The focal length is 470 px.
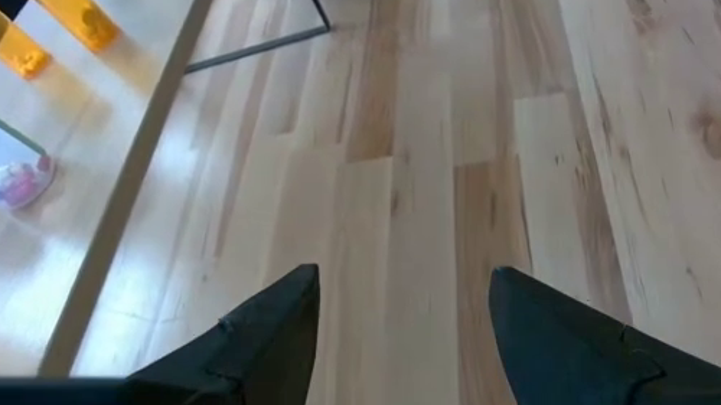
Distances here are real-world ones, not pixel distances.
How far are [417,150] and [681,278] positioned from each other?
0.180 metres

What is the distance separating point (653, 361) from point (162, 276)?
0.365 meters

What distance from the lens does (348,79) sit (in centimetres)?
41.2

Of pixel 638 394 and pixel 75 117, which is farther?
pixel 75 117

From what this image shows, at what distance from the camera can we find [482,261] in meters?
0.275

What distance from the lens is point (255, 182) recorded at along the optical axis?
38.7 cm

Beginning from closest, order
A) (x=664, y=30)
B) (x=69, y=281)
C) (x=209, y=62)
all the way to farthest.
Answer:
(x=69, y=281), (x=664, y=30), (x=209, y=62)

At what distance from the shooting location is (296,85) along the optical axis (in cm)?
43.6

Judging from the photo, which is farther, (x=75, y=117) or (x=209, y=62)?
(x=209, y=62)

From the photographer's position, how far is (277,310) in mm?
79

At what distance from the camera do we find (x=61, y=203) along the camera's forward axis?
20.7 centimetres

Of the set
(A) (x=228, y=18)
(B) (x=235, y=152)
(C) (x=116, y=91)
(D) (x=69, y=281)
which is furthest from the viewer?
(A) (x=228, y=18)

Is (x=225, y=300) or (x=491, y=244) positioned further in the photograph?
(x=225, y=300)

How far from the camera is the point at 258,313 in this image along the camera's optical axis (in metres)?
0.078

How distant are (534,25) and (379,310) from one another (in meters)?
0.252

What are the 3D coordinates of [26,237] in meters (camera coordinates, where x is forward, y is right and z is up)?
(0.204, -0.145, -0.015)

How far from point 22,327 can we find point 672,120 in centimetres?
34.3

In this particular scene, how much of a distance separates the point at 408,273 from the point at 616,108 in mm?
170

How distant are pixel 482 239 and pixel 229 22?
1.381ft

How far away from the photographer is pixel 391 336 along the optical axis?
272 millimetres

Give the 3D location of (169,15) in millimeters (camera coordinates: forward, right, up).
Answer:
(269, -109, 107)

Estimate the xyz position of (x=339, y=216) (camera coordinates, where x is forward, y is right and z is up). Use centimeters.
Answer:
(33.4, -1.5, -1.0)

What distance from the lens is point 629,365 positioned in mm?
62
